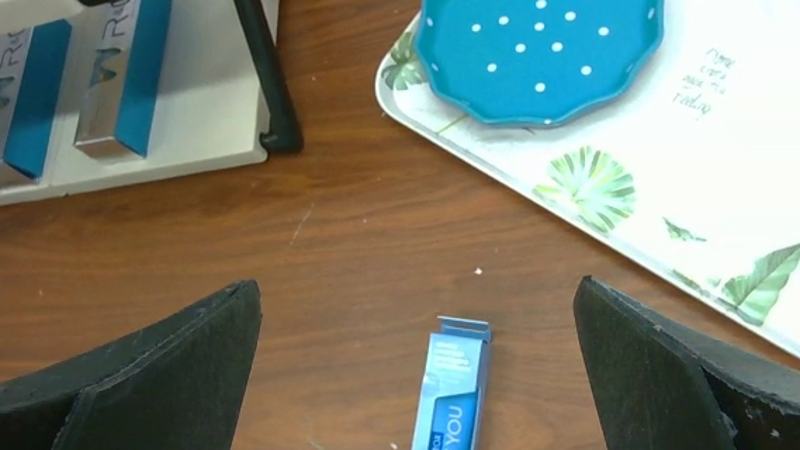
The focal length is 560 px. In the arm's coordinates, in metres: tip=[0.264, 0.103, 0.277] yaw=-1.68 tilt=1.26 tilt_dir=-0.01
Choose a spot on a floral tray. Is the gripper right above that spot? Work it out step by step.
Floral tray: pixel (716, 173)
Where the gripper would land: (527, 383)
Error right in the picture ≈ 0.141 m
Error up in the picture ≈ 0.136 m
Picture right, in the arm's axes = (cos(yaw), sin(yaw)) = (cos(-1.68), sin(-1.68)) = (-0.109, -0.994)
Picture up, in the arm's axes = (-sin(yaw), cos(yaw)) = (0.994, -0.109)
Move = error right × picture right + error up × picture up = 0.141 × (-0.109, -0.994) + 0.136 × (0.994, -0.109) = (0.120, -0.155) m
Goal = tip + move = (0.264, 0.103) + (0.120, -0.155) = (0.384, -0.052) m
Distance to move = √(0.120² + (-0.155)²) = 0.196 m
Lined up (within 0.02 m)? 0.196 ≥ 0.02, so no
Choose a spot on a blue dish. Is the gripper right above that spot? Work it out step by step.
Blue dish: pixel (542, 20)
Where the gripper would land: (527, 383)
Error right in the picture ≈ 0.034 m
Error up in the picture ≈ 0.280 m
Picture right, in the arm's axes = (cos(yaw), sin(yaw)) = (cos(-1.68), sin(-1.68)) = (-0.109, -0.994)
Picture up, in the arm's axes = (-sin(yaw), cos(yaw)) = (0.994, -0.109)
Move = error right × picture right + error up × picture up = 0.034 × (-0.109, -0.994) + 0.280 × (0.994, -0.109) = (0.275, -0.064) m
Goal = tip + move = (0.264, 0.103) + (0.275, -0.064) = (0.539, 0.039) m
Distance to move = √(0.275² + (-0.064)²) = 0.282 m
Lined up (within 0.02 m)? 0.282 ≥ 0.02, so no
